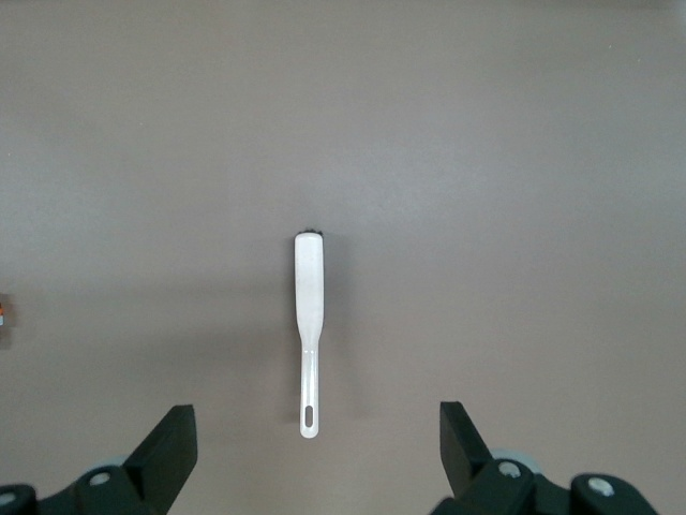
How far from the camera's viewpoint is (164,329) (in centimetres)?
61.9

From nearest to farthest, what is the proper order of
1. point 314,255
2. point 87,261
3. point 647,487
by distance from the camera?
point 314,255 → point 87,261 → point 647,487

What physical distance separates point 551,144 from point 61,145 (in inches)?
28.14

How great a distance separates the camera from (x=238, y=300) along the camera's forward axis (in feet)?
2.037

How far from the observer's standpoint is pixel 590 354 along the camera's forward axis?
2.107ft

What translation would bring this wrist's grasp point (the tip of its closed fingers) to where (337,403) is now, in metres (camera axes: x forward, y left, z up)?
(0.474, 0.002, -0.163)

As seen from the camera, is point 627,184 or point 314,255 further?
point 627,184

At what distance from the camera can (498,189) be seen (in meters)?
0.615

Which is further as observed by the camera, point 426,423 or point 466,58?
point 426,423

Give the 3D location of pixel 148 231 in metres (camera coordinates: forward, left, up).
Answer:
(0.606, 0.289, 0.041)

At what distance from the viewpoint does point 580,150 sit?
2.015ft

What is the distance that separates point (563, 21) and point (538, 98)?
4.45 inches

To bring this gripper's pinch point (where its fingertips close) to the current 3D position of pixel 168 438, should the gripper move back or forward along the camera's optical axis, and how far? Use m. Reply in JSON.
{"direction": "back", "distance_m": 0.037}

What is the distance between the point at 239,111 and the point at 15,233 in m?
0.374

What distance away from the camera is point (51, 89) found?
0.584 metres

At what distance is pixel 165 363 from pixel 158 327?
5.5 centimetres

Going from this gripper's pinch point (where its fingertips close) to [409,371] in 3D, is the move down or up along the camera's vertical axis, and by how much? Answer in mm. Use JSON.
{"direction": "down", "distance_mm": 113}

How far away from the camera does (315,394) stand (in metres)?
0.573

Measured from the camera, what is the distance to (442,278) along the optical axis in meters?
0.625

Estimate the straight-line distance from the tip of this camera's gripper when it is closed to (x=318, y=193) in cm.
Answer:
47.1

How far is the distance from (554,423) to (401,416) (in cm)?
24.4

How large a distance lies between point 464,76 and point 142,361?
637 millimetres

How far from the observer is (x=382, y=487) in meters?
0.649

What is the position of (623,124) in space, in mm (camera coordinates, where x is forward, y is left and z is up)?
(613, -414, 200)

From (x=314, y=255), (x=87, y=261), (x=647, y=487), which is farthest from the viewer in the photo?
(x=647, y=487)

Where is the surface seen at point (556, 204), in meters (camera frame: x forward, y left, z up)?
(0.620, -0.317, 0.082)
